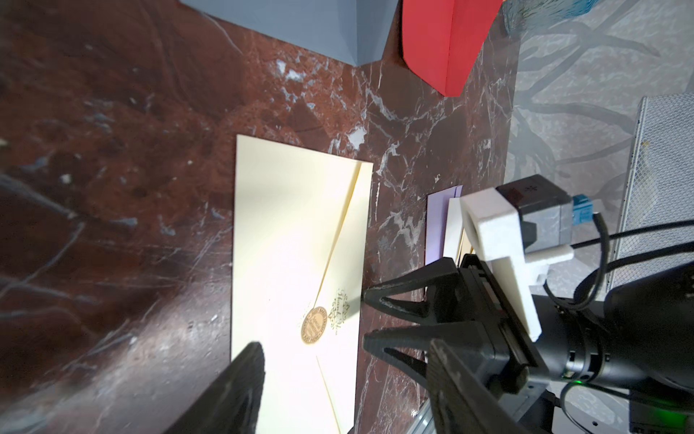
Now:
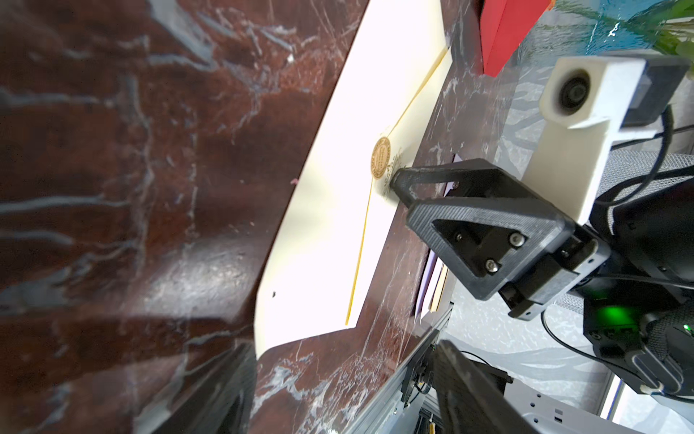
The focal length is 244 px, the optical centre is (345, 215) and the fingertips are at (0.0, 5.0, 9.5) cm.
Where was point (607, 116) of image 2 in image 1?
[505, 254]
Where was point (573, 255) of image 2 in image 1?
[516, 378]
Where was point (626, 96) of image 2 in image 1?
[515, 237]
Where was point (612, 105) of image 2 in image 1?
[504, 247]
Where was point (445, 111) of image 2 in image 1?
[391, 181]
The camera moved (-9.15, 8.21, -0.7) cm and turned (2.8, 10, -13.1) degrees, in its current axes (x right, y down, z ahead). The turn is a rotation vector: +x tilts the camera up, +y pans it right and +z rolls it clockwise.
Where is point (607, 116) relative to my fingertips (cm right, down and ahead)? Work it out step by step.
Match in image 1: (505, 254)
Lens distortion: small
Corrected for the turn = (505, 254) rotated by (-2.8, -10, 13.1) degrees = (439, 290)
Disparity in y = 290 - 116 = 174 px
Pixels from centre = 290 - 215 = 75 px
Depth = (focal length * move down - pixels from centre * move ahead) / disparity = (244 * 8.21 - 75 * (-0.7)) / 174 = (2003.24 - (-52.5)) / 174 = 2055.74 / 174 = 11.8 cm
Right of the camera: about 12.8 cm
Down from the camera: about -4.5 cm
Offset = (right, down, depth) - fingertips = (12.8, -4.5, 11.8) - (0.0, 5.0, 9.5) = (12.8, -9.5, 2.3) cm
Would closing now pinch that exact spot? no
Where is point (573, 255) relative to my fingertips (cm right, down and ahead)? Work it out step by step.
Match in image 1: (516, 378)
Lens distortion: small
Corrected for the turn = (516, 378) rotated by (-2.8, -10, 13.1) degrees = (425, 409)
Disparity in y = 409 - 255 = 154 px
Pixels from centre = 409 - 215 = 194 px
Depth = (focal length * move down - pixels from centre * move ahead) / disparity = (244 * 8.21 - 194 * (-0.7)) / 154 = (2003.24 - (-135.8)) / 154 = 2139.04 / 154 = 13.9 cm
Right of the camera: about 13.1 cm
Down from the camera: about 2.1 cm
Offset = (right, down, depth) - fingertips = (13.1, 2.1, 13.9) - (0.0, 5.0, 9.5) = (13.1, -2.9, 4.4) cm
Would closing now pinch that exact spot? no
